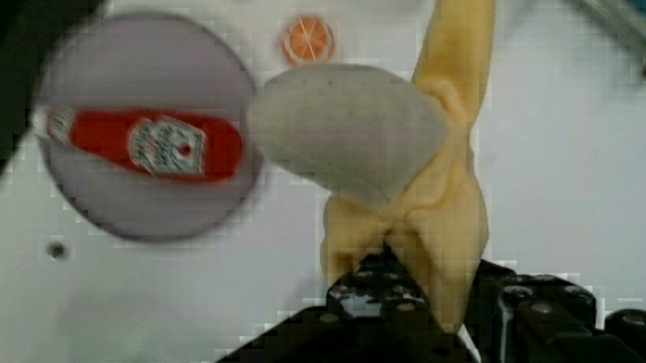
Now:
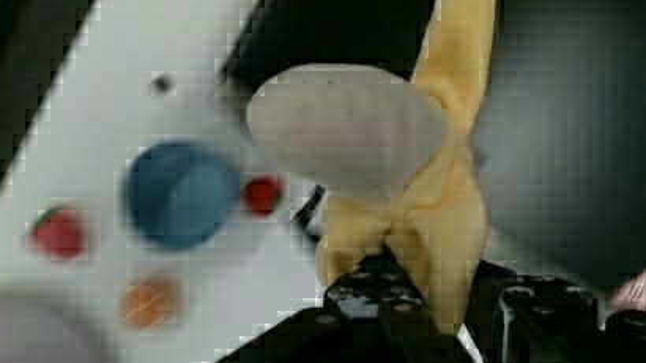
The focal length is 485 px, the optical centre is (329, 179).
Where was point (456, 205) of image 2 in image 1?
moved
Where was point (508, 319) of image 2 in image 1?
on the gripper
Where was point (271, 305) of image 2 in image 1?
out of view
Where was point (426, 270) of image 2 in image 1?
moved
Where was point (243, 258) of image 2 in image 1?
out of view
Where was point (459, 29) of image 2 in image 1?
moved
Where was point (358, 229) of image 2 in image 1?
moved
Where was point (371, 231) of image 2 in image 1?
moved
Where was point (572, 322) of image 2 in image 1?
on the gripper
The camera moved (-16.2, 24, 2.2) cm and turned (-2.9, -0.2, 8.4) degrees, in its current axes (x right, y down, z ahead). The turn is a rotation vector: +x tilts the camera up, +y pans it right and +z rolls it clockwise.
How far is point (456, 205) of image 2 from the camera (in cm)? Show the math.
Same point in image 1: it moved, so can't triangulate
Depth: about 15.5 cm
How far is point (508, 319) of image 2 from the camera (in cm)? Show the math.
Same point in image 1: it moves with the camera, so can't triangulate
Depth: about 13.1 cm
